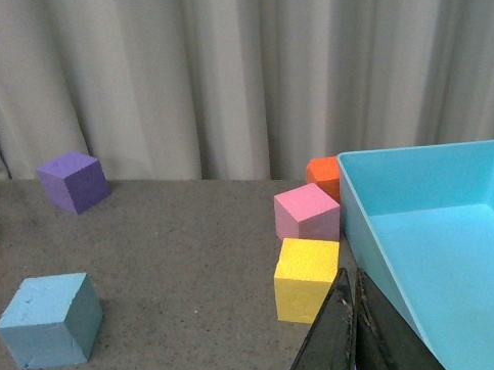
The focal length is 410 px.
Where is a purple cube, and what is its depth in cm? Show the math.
Pixel: (74, 182)
Edge pixels: (47, 195), (101, 168)
Apparent span = √((101 − 47)² + (195 − 168)²) = 60 px
True span ≈ 8.4 cm
Distance from the camera = focal length × true span ÷ apparent span = 410 × 8.4 ÷ 60 = 57.4 cm
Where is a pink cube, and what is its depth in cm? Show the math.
Pixel: (308, 214)
Edge pixels: (274, 210), (340, 212)
Apparent span = √((340 − 274)² + (212 − 210)²) = 66 px
True span ≈ 8.0 cm
Distance from the camera = focal length × true span ÷ apparent span = 410 × 8.0 ÷ 66 = 49.7 cm
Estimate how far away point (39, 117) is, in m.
0.580
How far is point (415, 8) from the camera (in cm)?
53.4
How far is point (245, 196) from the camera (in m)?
0.611
